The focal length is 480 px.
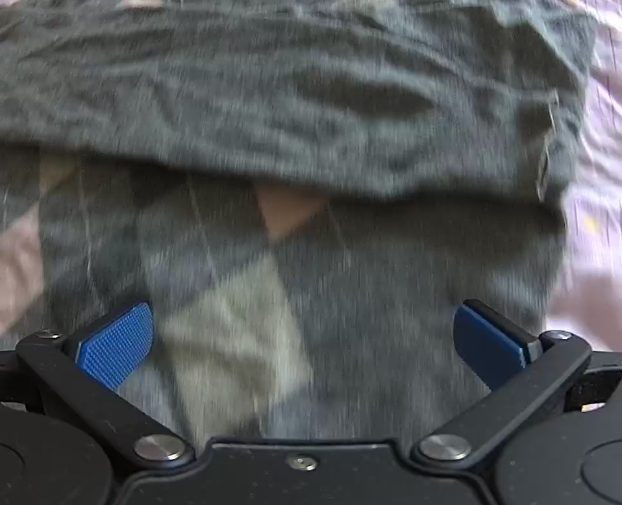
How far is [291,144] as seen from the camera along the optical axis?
23.1cm

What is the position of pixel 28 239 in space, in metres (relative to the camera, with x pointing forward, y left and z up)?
(0.237, 0.157, 0.004)

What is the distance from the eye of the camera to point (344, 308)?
20.1cm

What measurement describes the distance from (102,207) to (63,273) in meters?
0.041

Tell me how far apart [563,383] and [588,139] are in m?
0.196

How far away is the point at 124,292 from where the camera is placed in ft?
0.697

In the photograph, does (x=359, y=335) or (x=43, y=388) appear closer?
(x=43, y=388)

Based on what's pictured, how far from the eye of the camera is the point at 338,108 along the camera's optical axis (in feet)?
0.775

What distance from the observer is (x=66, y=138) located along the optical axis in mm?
251

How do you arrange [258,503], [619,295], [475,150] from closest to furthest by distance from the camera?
[258,503]
[619,295]
[475,150]

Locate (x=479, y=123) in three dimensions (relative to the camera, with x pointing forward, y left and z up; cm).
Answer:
(22.0, -8.3, 6.1)

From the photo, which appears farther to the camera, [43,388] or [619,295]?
[619,295]

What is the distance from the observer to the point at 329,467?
0.191ft

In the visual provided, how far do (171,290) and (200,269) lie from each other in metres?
0.016

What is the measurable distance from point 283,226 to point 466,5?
0.165 meters

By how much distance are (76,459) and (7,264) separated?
0.749 ft

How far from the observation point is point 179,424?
0.627ft

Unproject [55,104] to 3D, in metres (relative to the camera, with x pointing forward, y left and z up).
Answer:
(0.268, 0.164, 0.091)

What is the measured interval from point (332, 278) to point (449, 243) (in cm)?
5.3

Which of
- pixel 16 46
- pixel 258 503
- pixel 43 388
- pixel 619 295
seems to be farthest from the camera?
pixel 16 46

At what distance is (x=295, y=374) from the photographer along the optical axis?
193 millimetres

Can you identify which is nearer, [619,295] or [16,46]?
[619,295]

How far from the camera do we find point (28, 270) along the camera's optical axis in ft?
0.753
